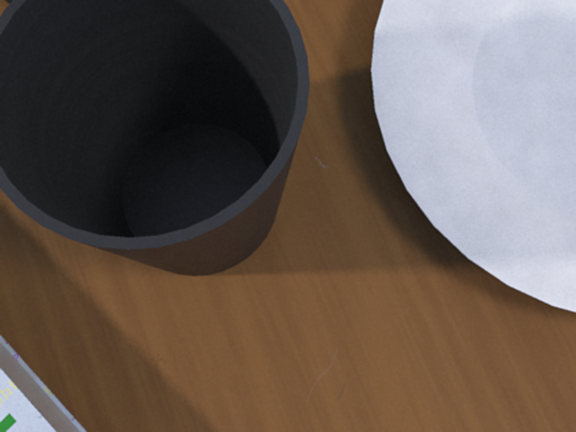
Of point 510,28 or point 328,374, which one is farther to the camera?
point 510,28

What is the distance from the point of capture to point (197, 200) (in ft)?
0.980

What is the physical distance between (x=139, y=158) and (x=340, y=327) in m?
0.099

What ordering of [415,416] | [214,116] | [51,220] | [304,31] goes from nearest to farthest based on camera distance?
[51,220] < [415,416] < [214,116] < [304,31]

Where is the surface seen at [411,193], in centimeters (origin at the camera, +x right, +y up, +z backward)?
(4.3, 0.8, -27.9)

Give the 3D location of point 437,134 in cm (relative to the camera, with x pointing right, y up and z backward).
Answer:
(5.5, 3.0, -29.3)

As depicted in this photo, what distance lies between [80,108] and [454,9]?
0.483ft

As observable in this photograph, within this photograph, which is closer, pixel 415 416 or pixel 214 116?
pixel 415 416

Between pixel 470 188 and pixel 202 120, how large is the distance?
0.337 ft

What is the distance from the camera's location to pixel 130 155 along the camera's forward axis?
301mm

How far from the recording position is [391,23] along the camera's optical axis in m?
0.298

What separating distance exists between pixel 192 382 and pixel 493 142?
0.142 metres

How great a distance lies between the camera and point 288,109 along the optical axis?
0.230 m

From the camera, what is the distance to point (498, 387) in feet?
0.917

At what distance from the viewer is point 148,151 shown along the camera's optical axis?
30.5cm

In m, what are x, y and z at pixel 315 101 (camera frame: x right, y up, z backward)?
(0.011, 0.045, -0.312)

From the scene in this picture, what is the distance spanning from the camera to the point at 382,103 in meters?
0.288

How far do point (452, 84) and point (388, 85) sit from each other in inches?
1.11

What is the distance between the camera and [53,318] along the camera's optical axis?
0.961ft

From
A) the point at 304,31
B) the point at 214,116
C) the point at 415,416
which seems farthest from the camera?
the point at 304,31

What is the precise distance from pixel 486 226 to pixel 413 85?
5.9 cm

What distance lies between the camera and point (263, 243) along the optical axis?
29.7 cm
